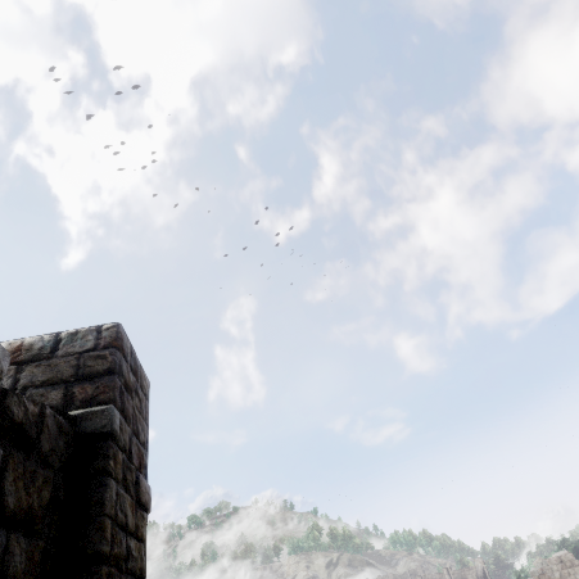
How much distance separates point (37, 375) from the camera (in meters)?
3.91

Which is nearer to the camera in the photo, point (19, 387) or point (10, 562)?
point (10, 562)

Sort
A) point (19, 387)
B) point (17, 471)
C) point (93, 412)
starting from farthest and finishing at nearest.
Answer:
point (19, 387), point (93, 412), point (17, 471)

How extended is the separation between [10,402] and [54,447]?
0.66m

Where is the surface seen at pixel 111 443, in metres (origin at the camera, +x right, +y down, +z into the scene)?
(-1.61, 1.41, 3.48)

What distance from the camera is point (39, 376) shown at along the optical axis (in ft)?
12.8

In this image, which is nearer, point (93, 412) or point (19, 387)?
point (93, 412)

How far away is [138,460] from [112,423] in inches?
36.8

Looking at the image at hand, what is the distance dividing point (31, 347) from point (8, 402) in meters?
1.80

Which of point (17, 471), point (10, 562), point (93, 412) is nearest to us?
point (10, 562)

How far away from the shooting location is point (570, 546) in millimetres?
48234

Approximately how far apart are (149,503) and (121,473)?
917 millimetres

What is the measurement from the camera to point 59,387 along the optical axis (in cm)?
383

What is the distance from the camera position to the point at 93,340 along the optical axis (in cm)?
420

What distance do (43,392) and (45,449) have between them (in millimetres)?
1080

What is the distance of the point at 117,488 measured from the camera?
3.43 m

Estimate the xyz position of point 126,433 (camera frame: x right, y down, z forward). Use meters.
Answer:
(-1.66, 1.49, 3.94)

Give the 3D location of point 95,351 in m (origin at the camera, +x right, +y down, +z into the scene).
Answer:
(-2.02, 0.67, 4.11)

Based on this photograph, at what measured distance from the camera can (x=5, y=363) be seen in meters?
2.54

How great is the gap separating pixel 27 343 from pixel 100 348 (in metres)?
0.80

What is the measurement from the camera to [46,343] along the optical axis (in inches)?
164

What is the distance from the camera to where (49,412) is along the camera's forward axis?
3.05 meters
